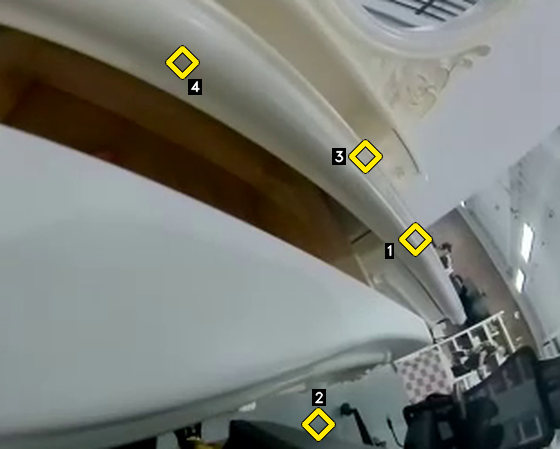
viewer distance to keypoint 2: 111.7 cm
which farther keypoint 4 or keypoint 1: keypoint 1
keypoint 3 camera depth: 16.2 cm
